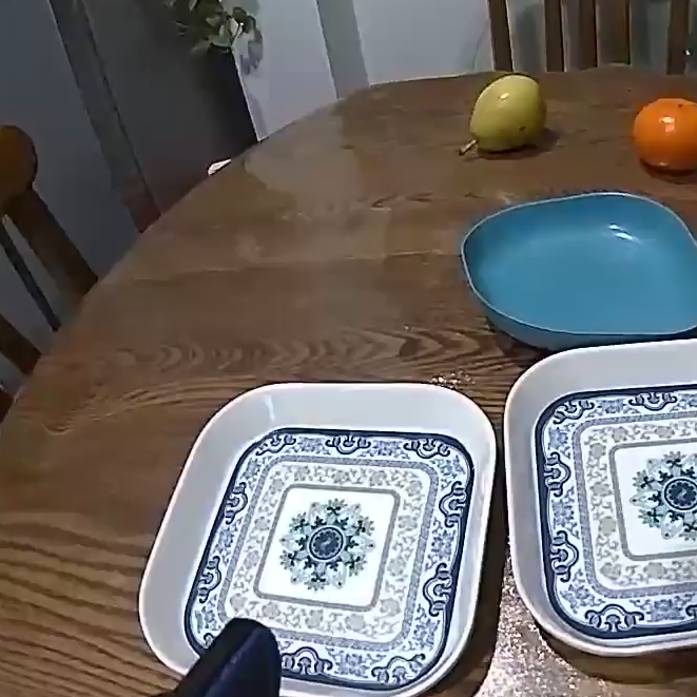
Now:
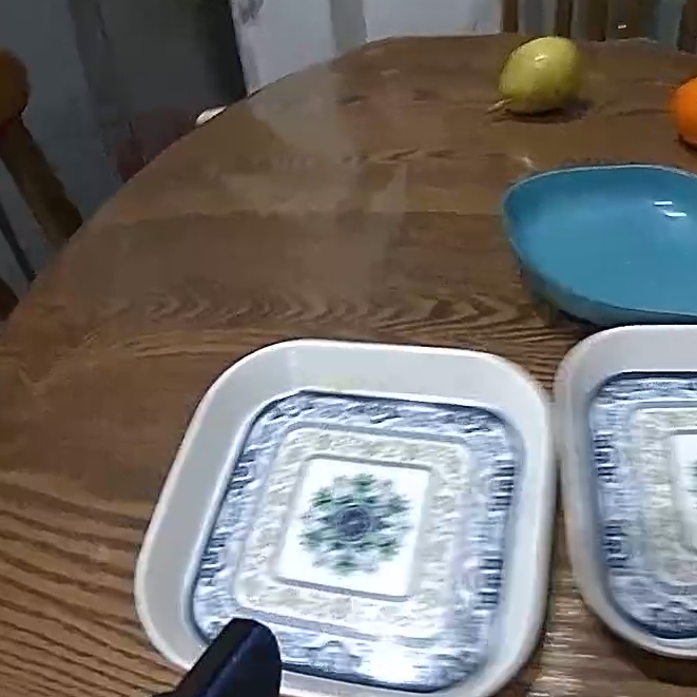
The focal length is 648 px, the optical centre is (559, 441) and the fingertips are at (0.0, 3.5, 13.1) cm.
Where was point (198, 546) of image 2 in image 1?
[194, 569]
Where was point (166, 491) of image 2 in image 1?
[164, 523]
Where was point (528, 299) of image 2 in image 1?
[488, 331]
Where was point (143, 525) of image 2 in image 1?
[147, 554]
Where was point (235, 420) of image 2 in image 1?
[225, 457]
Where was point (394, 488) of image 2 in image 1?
[362, 511]
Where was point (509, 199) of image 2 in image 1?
[469, 239]
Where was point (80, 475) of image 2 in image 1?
[95, 512]
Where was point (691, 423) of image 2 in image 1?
[637, 436]
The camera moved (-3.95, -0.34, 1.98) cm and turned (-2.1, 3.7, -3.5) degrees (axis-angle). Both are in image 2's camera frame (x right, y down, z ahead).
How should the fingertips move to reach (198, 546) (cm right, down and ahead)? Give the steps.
In image 1: (194, 569)
Lens distortion: too large to triangulate
Depth by eye ~ 22.3 cm
Right of the camera ~ -14.1 cm
Down from the camera ~ 4.1 cm
Offset = (right, down, depth) - fingertips = (-14.1, 4.1, 22.3) - (0.0, 3.5, 13.1) = (-14.1, 0.6, 9.2) cm
Between the fingers? no
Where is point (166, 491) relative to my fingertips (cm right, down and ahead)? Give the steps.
In image 1: (164, 523)
Lens distortion: too large to triangulate
Depth by eye ~ 22.3 cm
Right of the camera ~ -15.7 cm
Down from the camera ~ 2.0 cm
Offset = (right, down, depth) - fingertips = (-15.7, 2.0, 22.3) - (0.0, 3.5, 13.1) = (-15.7, -1.5, 9.2) cm
Between the fingers? no
